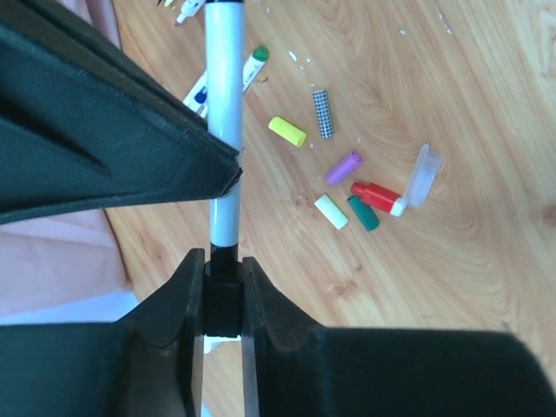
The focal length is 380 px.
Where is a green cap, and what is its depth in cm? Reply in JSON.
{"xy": [368, 219], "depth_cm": 29.3}
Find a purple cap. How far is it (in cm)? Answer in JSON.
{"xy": [350, 162], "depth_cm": 28.1}
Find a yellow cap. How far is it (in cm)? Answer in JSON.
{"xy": [288, 132], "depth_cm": 30.4}
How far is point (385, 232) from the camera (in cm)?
29.7
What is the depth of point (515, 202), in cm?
23.0
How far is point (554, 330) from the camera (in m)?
0.248
